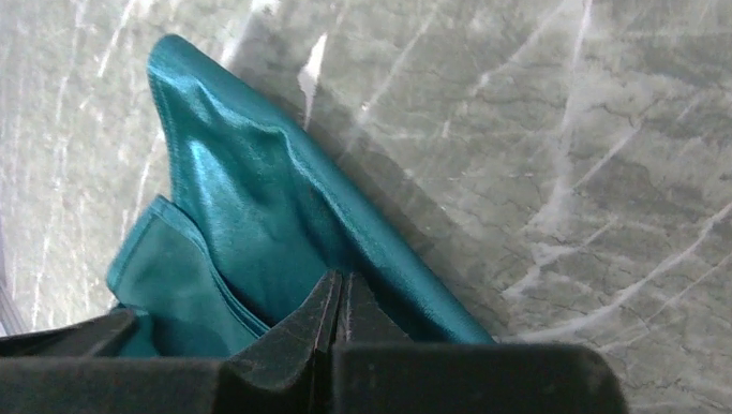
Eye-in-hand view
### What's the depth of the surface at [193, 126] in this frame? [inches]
7.2 in.

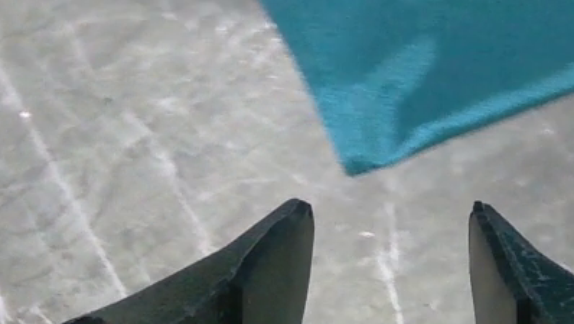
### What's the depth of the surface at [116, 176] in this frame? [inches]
8.7 in.

